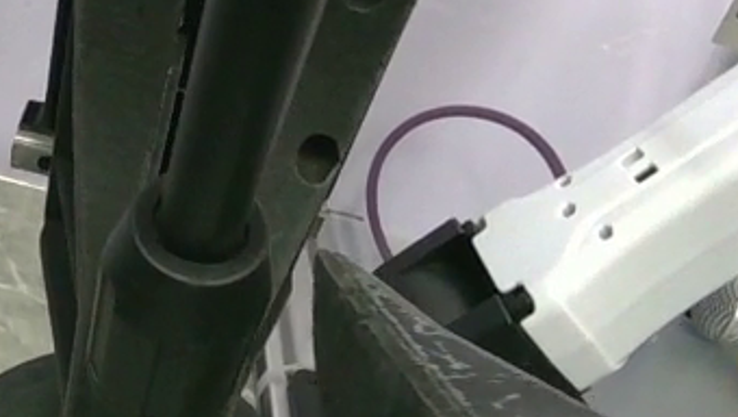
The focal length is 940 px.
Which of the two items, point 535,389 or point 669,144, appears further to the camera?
point 669,144

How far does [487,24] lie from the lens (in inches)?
25.62

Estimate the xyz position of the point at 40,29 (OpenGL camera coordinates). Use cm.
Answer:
(-21.3, 11.7, -58.2)

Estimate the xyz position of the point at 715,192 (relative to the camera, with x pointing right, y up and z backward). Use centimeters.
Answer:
(11.6, 0.6, -35.3)

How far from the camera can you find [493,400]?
0.300 ft

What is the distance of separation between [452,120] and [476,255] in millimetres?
310

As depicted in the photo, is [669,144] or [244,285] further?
[669,144]

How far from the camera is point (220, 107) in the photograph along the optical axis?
0.324 feet

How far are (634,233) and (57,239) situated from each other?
0.715 ft

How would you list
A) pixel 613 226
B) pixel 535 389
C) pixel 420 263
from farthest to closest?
pixel 420 263, pixel 613 226, pixel 535 389

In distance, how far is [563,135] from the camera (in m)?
0.707

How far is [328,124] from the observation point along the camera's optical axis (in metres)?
0.176

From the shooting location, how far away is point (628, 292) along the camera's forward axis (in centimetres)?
36.4

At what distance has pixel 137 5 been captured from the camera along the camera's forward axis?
0.535 feet

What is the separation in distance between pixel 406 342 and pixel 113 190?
0.277 ft

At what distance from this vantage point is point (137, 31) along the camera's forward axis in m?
0.165

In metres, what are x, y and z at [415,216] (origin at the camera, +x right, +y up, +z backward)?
(0.031, -0.005, -0.722)

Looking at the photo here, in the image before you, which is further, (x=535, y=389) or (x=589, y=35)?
(x=589, y=35)

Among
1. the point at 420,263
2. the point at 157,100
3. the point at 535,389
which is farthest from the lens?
the point at 420,263

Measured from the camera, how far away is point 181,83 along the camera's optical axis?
0.172 metres

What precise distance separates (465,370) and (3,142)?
58.4 centimetres

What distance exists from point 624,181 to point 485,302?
0.222 feet

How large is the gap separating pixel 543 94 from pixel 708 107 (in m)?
0.318
